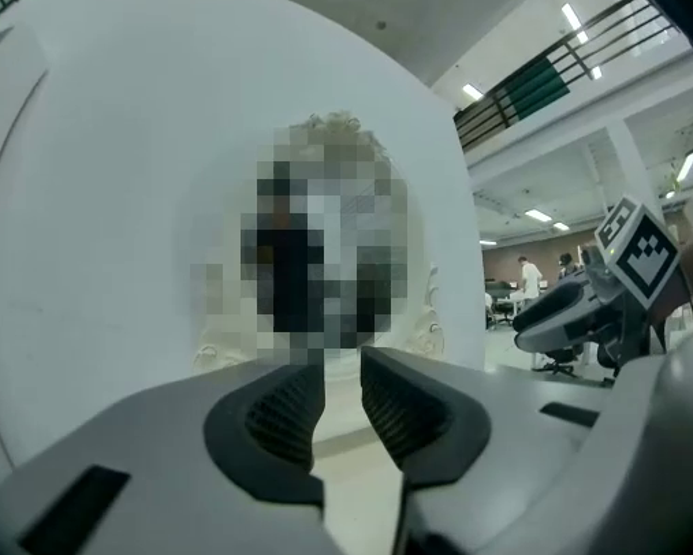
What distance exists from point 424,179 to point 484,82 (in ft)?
11.885

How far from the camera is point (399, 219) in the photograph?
62.7 cm

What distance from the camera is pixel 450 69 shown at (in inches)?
78.06

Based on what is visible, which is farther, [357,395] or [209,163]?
[357,395]

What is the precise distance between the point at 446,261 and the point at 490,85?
12.692 ft

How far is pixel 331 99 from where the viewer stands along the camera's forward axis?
52.1 cm

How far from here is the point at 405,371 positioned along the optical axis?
0.274ft

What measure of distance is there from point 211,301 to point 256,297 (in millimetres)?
94

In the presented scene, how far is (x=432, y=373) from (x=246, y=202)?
46.7cm

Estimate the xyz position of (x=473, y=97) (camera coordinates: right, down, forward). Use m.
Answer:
(2.240, -2.991, 2.420)

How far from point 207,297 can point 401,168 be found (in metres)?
0.663

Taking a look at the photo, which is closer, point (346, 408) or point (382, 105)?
point (346, 408)

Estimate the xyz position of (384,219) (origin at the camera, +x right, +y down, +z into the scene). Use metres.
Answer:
(0.117, -0.175, 0.603)

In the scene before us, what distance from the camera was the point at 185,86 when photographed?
327 millimetres

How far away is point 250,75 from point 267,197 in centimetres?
41.8

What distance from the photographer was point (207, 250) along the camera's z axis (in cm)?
37.6

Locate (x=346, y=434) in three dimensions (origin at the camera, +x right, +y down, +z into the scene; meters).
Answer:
(0.002, 0.302, 0.357)

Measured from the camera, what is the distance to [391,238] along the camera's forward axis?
610 millimetres

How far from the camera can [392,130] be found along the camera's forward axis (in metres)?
0.635

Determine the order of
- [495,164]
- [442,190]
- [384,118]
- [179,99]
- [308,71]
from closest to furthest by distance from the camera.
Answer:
1. [179,99]
2. [308,71]
3. [384,118]
4. [442,190]
5. [495,164]

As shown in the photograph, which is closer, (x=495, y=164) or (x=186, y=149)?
(x=186, y=149)

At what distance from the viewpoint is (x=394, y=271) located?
60.7 cm

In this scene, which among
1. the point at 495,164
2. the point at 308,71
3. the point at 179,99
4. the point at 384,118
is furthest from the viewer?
the point at 495,164
